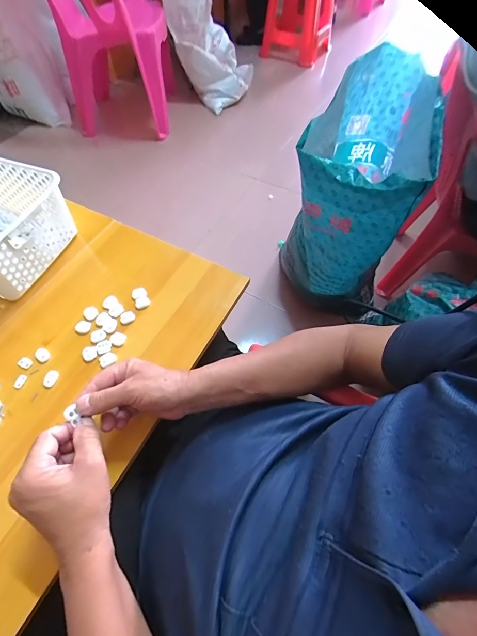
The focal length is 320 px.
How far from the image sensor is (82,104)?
5.101 feet

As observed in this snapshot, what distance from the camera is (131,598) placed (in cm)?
29.2

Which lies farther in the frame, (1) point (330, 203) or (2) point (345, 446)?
(1) point (330, 203)

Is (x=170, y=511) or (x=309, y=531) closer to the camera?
(x=309, y=531)

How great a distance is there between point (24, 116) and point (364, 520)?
219.6 cm

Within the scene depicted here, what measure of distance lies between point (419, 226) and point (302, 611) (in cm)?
137.6

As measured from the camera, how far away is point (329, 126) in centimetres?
66.6

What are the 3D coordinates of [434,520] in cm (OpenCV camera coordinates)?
(11.0, 11.4, 17.8)

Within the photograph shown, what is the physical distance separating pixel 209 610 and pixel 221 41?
2.165m

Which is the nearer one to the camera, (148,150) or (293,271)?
(293,271)

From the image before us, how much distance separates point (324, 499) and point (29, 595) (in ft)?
1.105

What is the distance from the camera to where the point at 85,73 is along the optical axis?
141.0 cm

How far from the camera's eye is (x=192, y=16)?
150.7 cm

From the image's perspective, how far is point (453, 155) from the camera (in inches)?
28.10

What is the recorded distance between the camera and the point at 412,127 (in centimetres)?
71.0

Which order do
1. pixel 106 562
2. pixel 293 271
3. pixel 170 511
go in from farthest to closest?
pixel 293 271 > pixel 170 511 > pixel 106 562

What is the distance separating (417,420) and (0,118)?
223.2cm

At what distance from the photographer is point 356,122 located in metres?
0.798

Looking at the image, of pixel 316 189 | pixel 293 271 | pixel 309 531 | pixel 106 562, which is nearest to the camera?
pixel 309 531

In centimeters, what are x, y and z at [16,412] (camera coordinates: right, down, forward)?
(-29.9, 12.7, 42.6)

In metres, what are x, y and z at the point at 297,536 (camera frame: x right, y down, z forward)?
(0.042, 0.155, 0.225)

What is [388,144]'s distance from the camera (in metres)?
0.823

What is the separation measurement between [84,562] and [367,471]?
250 mm
